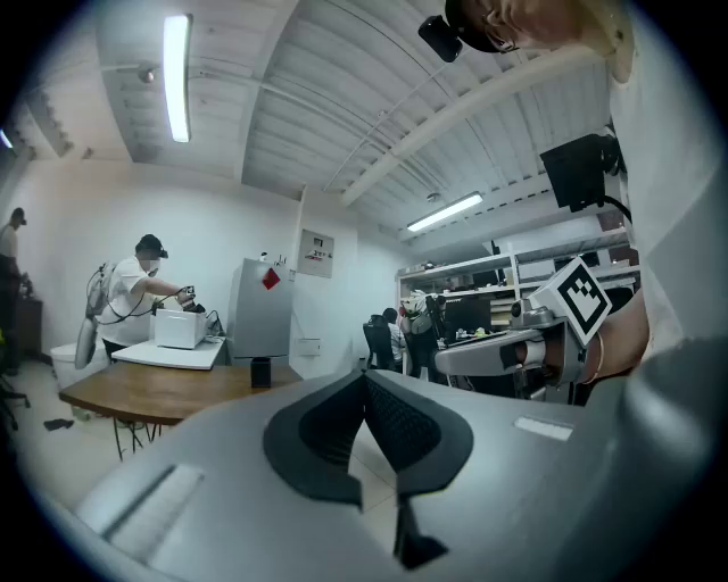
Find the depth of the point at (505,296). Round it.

2.0 meters

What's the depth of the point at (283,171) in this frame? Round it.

2.0 meters

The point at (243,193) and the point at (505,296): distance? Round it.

3.9 meters

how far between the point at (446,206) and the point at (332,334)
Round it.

2.4 meters

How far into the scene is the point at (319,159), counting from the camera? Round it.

1.9 meters

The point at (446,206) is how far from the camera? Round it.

2.1 meters

